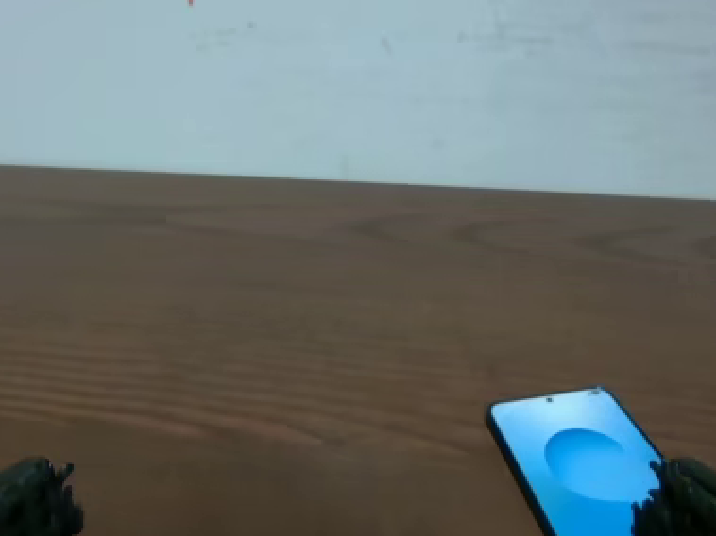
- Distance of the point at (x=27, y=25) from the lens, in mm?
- 577 mm.
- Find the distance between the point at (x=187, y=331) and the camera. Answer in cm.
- 39.9 cm.
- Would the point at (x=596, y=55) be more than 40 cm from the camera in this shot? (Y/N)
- Y.
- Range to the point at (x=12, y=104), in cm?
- 61.6 cm.
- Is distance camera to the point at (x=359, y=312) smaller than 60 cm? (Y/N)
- Y.
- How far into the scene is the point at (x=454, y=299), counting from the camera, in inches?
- 17.4 in.
